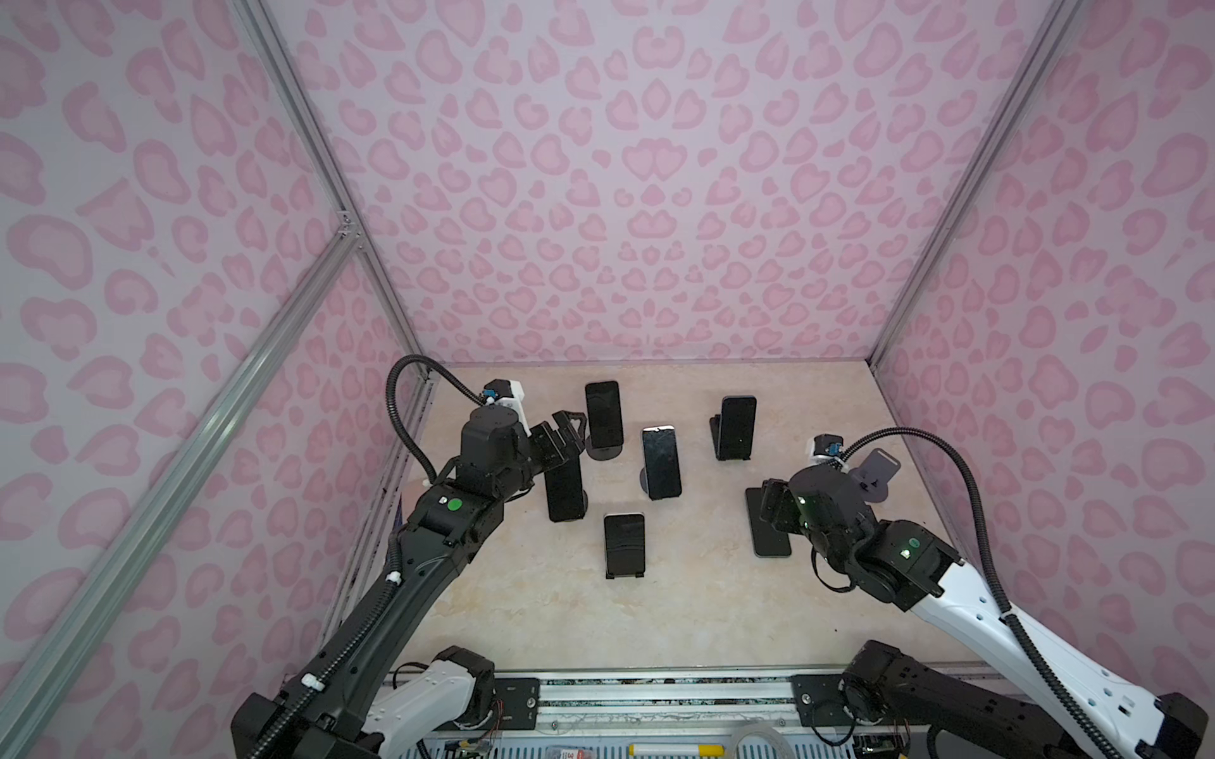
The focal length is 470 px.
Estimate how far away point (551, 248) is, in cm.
101.5
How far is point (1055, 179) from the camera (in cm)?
75.9
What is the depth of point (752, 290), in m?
1.107
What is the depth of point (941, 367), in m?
1.041
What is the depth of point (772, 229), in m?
0.992
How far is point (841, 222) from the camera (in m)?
0.977
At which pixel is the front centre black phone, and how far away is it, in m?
(623, 555), 0.839 m
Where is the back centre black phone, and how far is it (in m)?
(602, 396), 0.970 m
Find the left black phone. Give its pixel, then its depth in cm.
(564, 487), 90.9 cm
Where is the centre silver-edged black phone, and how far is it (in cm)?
(662, 469), 95.8 cm
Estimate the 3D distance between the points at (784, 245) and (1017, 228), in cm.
39.6
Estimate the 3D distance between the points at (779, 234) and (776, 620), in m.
0.760
